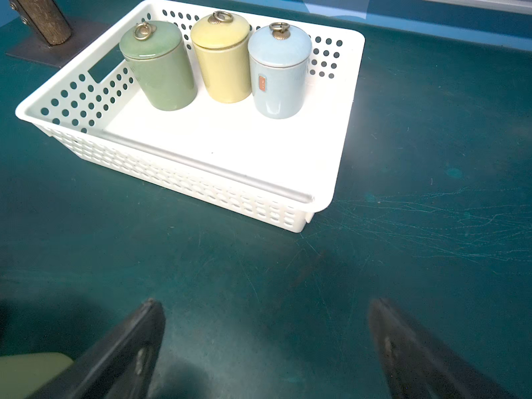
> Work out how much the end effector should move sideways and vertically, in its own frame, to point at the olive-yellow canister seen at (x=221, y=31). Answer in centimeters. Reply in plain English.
To center the olive-yellow canister seen at (x=221, y=31) on the tool axis, the gripper moves 5.6 centimeters left and 13.0 centimeters up.
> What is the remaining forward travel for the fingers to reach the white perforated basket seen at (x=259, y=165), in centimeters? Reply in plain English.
Along the gripper's pointing direction, the white perforated basket seen at (x=259, y=165) lies ahead of the fingertips by 22.4 centimeters.
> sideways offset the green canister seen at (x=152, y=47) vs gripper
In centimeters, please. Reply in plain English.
The lateral move that lines the hand up with the green canister seen at (x=152, y=47) is 14.0 centimeters left.
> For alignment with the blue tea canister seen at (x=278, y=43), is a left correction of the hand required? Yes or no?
no
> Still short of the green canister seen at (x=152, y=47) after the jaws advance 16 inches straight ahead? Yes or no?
no
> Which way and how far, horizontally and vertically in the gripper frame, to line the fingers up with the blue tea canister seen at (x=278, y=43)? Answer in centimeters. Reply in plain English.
The alignment correction needed for the blue tea canister seen at (x=278, y=43) in gripper coordinates is 1.7 centimeters right and 11.5 centimeters up.
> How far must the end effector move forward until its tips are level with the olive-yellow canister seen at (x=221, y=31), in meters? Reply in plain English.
The forward distance from the fingertips along the gripper's axis to the olive-yellow canister seen at (x=221, y=31) is 0.278 meters.
